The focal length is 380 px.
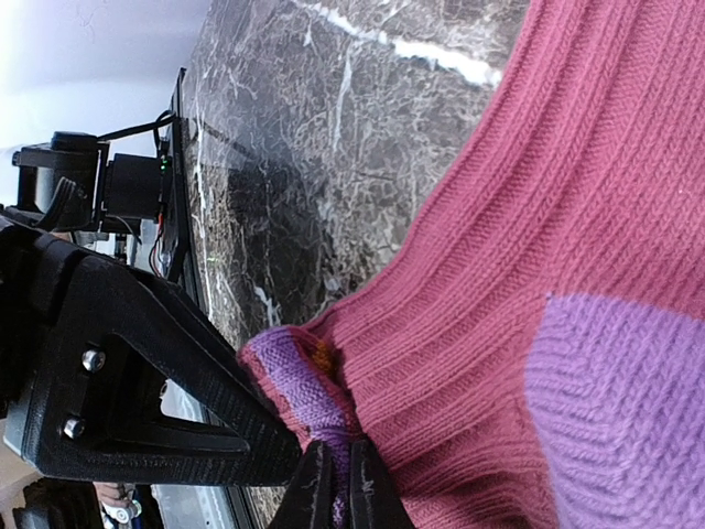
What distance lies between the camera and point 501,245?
70 mm

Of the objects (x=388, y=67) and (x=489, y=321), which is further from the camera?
(x=388, y=67)

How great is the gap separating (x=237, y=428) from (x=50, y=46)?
543mm

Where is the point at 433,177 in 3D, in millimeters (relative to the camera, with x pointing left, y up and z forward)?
(-22, 21, 87)

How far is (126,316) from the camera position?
3.39 inches

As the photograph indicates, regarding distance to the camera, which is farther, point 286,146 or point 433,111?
point 286,146

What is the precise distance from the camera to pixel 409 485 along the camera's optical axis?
0.269ft

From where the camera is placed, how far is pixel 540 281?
0.211 feet

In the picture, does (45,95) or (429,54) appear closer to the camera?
(429,54)

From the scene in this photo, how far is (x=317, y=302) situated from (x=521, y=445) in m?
0.080

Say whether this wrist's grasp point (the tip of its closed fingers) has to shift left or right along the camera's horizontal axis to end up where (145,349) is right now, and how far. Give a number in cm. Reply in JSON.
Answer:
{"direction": "left", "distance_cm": 5.2}

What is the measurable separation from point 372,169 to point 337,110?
32 mm

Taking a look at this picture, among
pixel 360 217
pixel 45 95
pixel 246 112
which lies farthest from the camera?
pixel 45 95

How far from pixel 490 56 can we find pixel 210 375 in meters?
0.105

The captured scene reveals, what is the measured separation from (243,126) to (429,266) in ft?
0.506

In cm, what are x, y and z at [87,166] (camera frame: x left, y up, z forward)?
(21.6, 8.3, 26.2)

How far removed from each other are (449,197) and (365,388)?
51mm

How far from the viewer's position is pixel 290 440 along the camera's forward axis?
9.6cm

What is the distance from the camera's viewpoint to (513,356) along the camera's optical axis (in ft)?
0.220

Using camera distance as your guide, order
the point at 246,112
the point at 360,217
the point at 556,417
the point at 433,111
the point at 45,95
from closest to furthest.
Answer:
the point at 556,417, the point at 433,111, the point at 360,217, the point at 246,112, the point at 45,95

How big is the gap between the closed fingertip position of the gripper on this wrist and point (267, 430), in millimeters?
22

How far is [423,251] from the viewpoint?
8.7 centimetres

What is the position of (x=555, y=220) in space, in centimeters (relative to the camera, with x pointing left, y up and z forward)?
(-3.9, 0.8, 6.2)

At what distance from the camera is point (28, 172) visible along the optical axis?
23.0 centimetres

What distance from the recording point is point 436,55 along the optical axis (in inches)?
3.37

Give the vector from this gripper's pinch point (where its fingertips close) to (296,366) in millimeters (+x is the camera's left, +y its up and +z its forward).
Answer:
(12, 25, 4)

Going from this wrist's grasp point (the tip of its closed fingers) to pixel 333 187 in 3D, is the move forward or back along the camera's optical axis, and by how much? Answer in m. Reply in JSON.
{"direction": "forward", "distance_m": 0.027}
